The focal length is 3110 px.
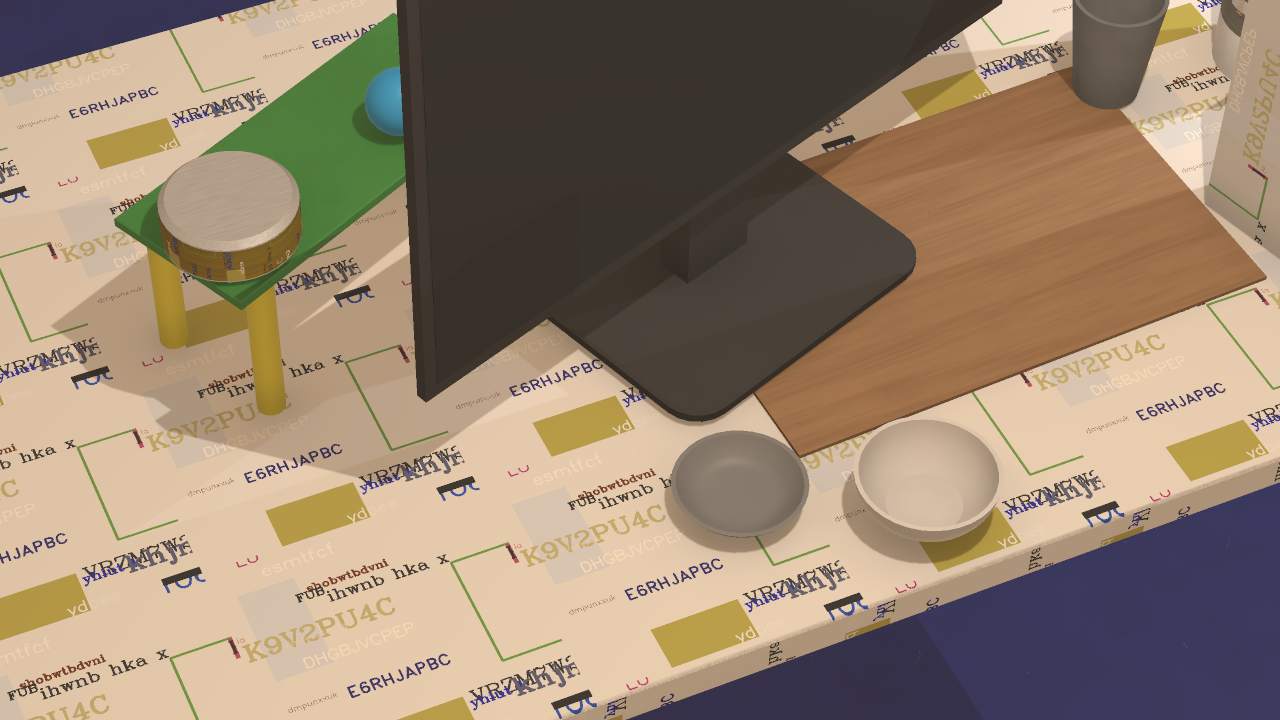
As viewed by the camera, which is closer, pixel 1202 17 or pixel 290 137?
pixel 290 137

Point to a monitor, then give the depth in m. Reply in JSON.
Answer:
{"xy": [638, 161], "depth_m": 1.874}

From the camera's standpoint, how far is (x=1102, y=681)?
8.836 ft

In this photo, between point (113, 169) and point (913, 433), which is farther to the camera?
point (113, 169)

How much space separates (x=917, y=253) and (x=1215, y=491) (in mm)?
260

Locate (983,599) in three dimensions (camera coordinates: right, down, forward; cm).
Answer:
(30.4, 21.2, 275.1)

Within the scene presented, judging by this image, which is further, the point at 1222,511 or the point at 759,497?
the point at 1222,511

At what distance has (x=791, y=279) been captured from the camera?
202.8 cm

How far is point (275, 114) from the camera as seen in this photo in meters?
1.965

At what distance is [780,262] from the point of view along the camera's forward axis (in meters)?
2.038

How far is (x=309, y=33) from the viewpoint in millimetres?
2198

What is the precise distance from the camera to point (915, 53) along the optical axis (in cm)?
205.3

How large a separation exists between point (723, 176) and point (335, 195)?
0.244m

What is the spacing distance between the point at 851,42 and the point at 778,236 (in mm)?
147

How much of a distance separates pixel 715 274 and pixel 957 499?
0.763ft

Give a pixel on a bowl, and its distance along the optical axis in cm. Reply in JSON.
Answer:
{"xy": [740, 483], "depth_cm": 192.2}

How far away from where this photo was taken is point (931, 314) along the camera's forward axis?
6.636 ft

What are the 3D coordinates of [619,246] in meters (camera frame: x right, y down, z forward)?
(-0.013, -0.070, 1.913)

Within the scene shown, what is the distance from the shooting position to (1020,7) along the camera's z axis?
223.1cm
